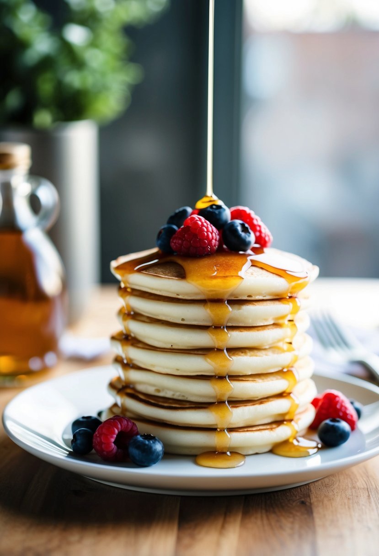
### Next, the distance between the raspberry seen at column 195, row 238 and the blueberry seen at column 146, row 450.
0.108 m

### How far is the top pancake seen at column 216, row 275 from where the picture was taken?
0.509 m

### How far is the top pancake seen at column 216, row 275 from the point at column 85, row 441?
0.104 m

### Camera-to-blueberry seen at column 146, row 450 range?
0.494 m

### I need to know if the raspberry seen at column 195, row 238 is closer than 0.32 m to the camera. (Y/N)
N

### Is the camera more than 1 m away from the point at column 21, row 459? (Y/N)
N

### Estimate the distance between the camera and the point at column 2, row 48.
0.758 m

